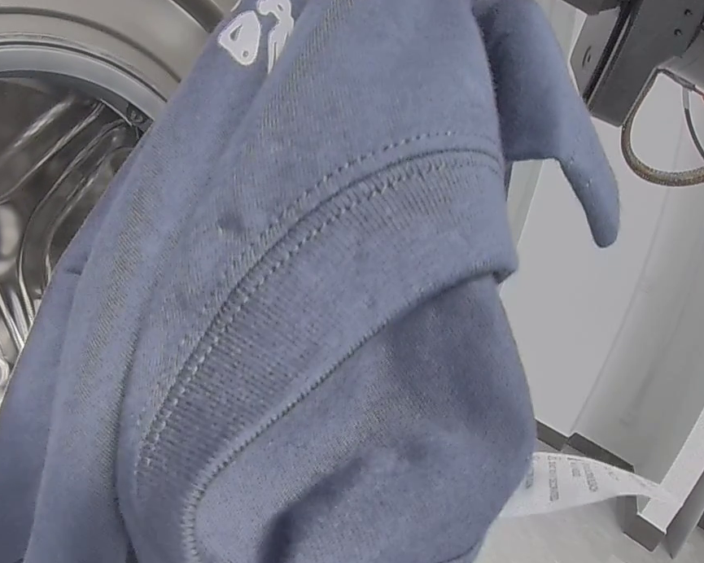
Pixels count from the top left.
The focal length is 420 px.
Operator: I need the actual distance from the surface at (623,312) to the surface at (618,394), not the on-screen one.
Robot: 0.49 m
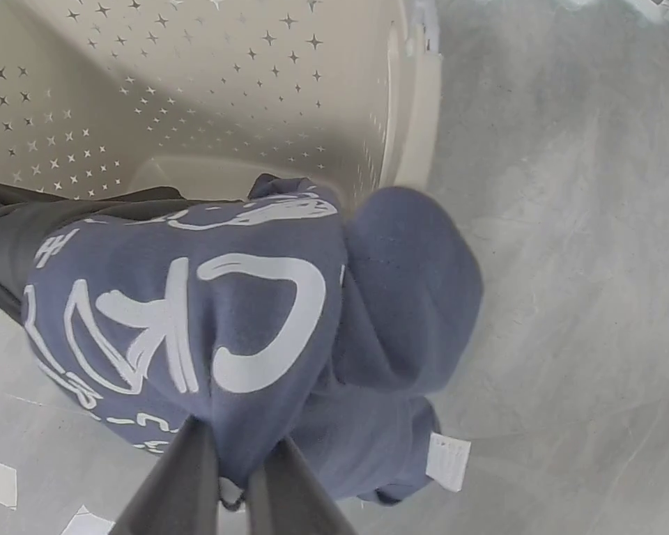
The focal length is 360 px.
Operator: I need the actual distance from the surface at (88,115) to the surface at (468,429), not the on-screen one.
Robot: 0.60 m
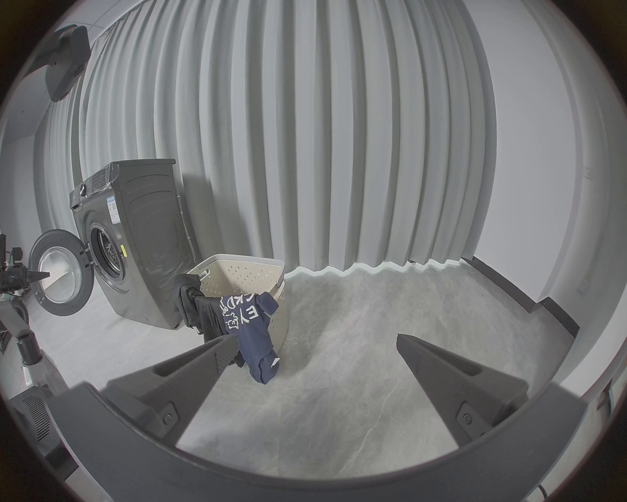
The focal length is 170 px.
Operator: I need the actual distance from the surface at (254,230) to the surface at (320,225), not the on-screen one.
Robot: 0.43 m
